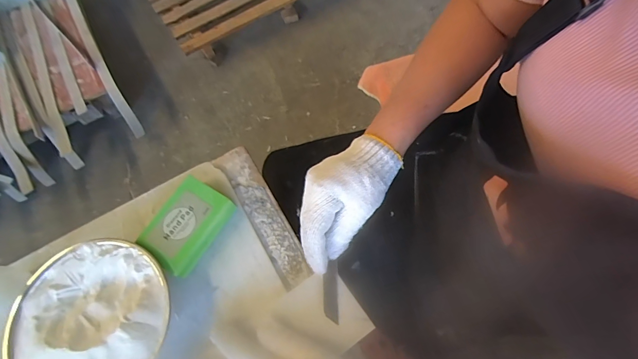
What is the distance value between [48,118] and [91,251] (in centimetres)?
110.3

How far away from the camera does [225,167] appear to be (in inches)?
16.86

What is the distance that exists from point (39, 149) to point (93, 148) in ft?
0.53

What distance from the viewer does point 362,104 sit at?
1.51 meters

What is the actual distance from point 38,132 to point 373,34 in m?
1.54

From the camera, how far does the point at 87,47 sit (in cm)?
125.5

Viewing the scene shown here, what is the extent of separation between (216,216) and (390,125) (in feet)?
0.69

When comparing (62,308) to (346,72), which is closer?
(62,308)

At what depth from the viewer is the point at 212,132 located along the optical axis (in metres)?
1.41

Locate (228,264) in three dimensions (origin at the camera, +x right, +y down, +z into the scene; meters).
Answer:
(-0.099, 0.093, 0.369)

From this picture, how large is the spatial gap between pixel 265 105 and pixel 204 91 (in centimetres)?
27.0

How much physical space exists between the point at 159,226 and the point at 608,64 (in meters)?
0.38

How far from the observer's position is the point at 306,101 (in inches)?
59.35

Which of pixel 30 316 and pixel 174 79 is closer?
pixel 30 316

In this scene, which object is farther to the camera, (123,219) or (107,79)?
(107,79)

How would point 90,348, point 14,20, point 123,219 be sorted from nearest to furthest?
point 90,348
point 123,219
point 14,20

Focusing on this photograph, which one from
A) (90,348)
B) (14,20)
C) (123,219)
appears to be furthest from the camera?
(14,20)

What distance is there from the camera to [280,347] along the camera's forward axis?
30.4 centimetres

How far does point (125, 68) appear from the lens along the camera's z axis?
1358 mm

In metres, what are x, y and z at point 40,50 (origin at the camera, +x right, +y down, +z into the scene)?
(-0.978, -0.453, 1.192)

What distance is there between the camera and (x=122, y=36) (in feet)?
4.50

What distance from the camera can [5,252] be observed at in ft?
3.71

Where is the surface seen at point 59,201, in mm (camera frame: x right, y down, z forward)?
(-929, 78, 1213)
